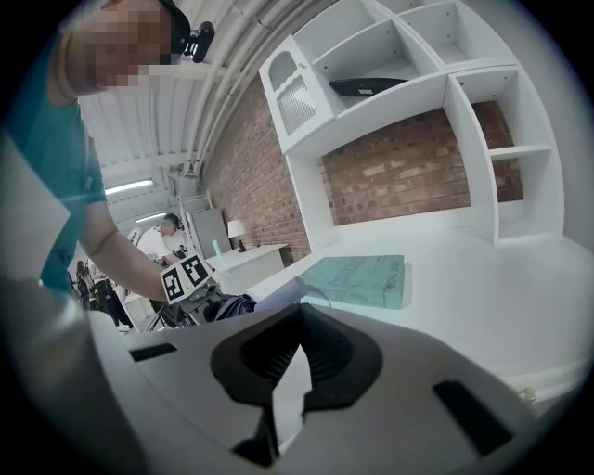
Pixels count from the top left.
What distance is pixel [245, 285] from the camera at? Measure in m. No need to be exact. 0.99 meters
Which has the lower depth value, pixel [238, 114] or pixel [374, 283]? pixel [374, 283]
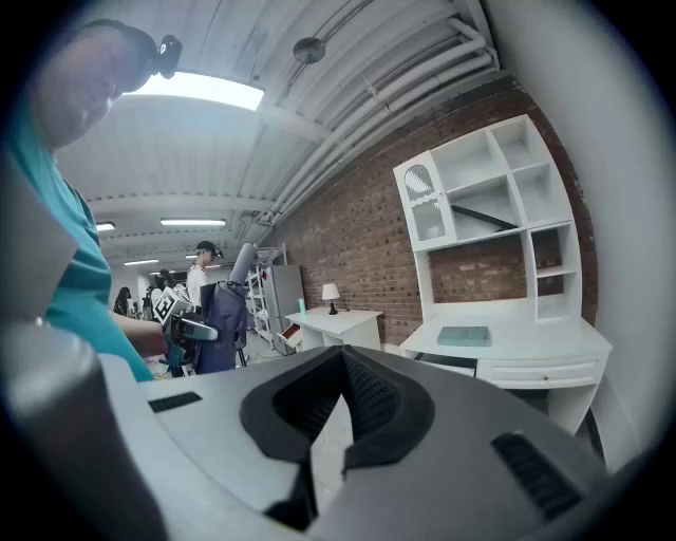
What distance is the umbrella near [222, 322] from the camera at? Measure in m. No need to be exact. 0.25 meters
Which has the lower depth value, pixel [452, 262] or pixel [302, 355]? pixel [302, 355]
